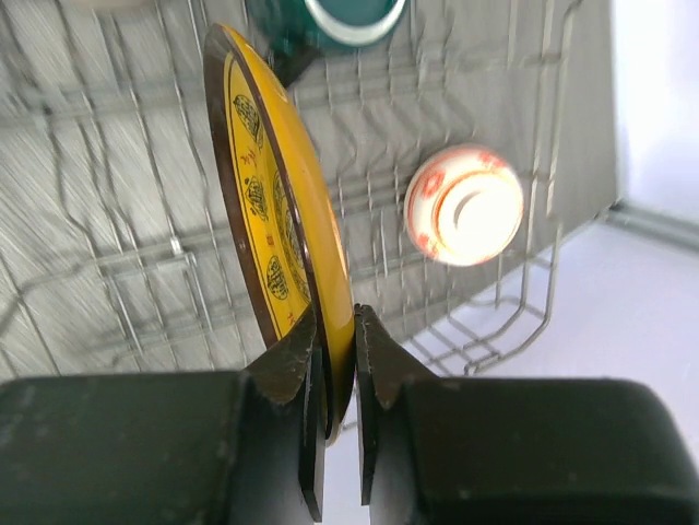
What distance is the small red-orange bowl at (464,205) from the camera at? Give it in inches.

I'd estimate 14.4 inches.

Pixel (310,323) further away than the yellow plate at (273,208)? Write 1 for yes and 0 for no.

0

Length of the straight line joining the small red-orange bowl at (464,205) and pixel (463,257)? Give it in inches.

Around 2.4 inches.

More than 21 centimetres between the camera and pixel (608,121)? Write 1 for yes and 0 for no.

1

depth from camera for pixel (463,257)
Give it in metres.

Pixel (463,257) sits about 0.406 metres away.

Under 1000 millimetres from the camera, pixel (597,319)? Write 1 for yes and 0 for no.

1

